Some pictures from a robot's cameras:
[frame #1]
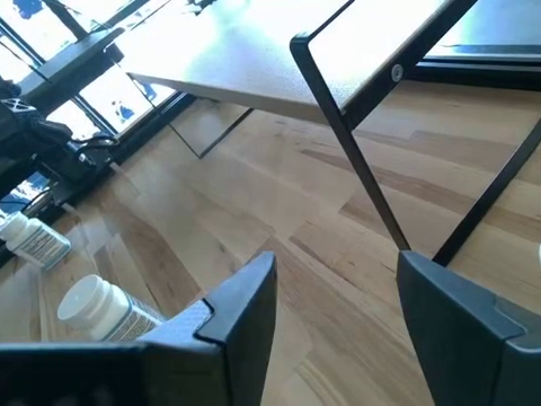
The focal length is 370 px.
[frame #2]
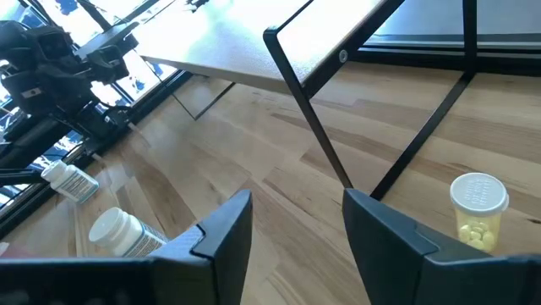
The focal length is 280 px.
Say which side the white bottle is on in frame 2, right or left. left
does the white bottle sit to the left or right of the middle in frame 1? left
